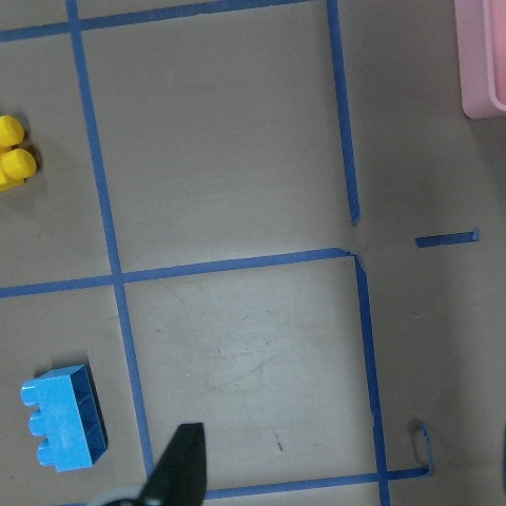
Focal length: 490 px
**Question:** Forward gap along the tool axis between gripper tips and the block at (x=65, y=419)? In millimetres, please.
**Answer:** 293 mm.

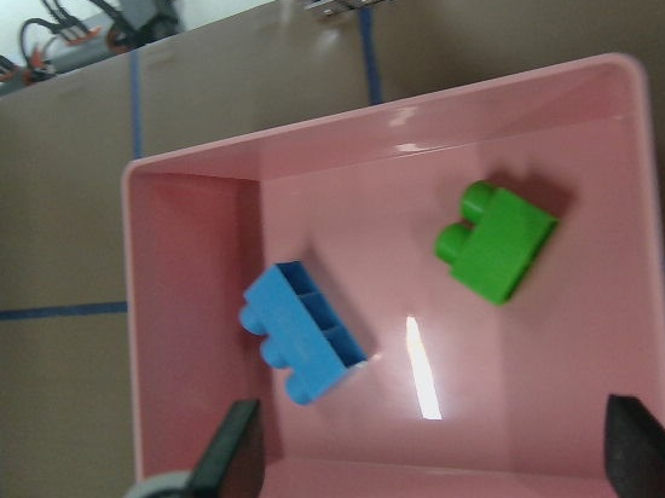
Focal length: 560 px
**Question:** Forward gap along the tool axis between gripper tips and the block at (x=310, y=341)? In millimetres, please.
**Answer:** 226 mm.

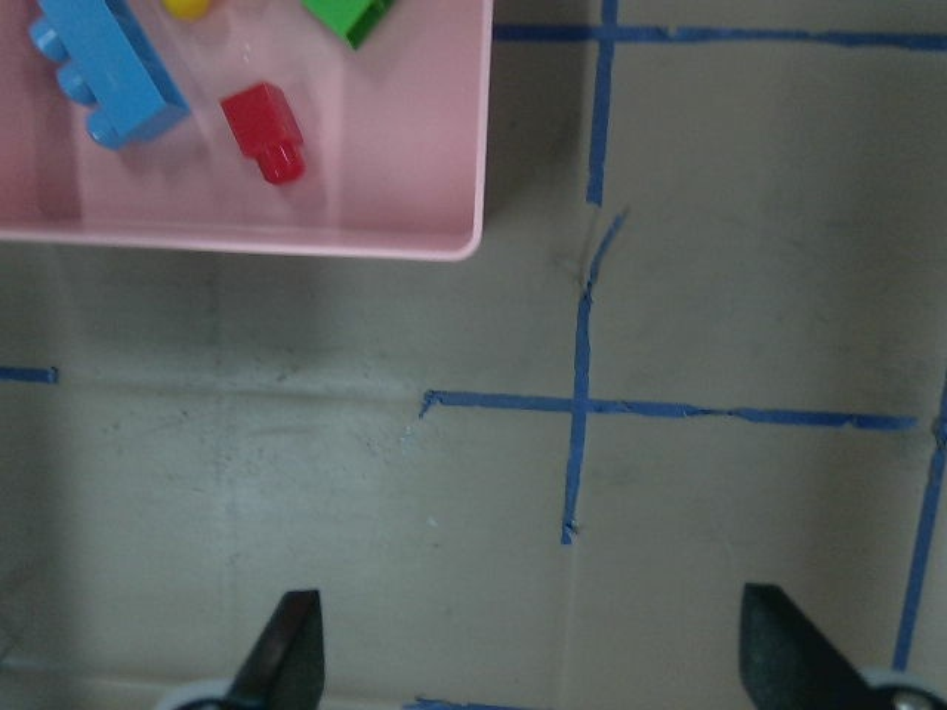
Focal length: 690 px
**Question:** Forward gap along the tool axis between gripper tips and the block at (x=113, y=73)? In millimetres, please.
**Answer:** 277 mm.

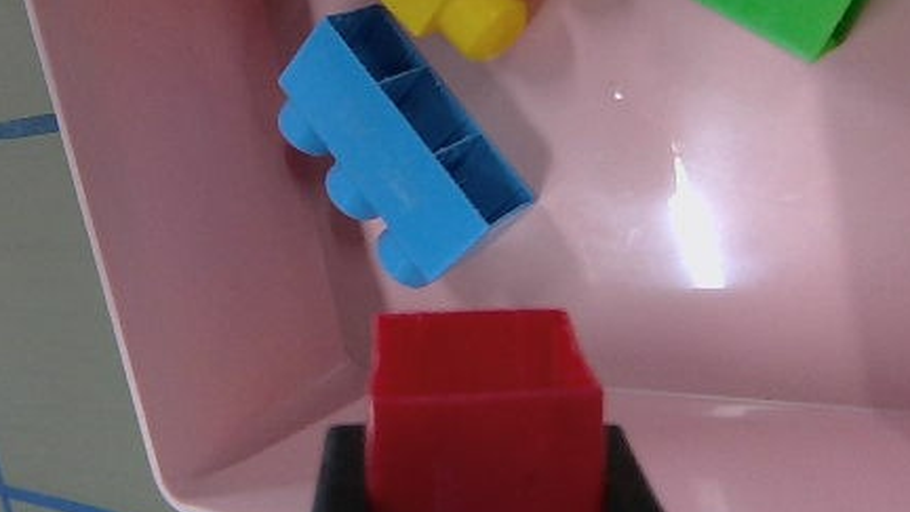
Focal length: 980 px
**Question:** Forward gap along the tool axis between gripper tips and the block at (x=367, y=104)? In millimetres, please.
**Answer:** 187 mm.

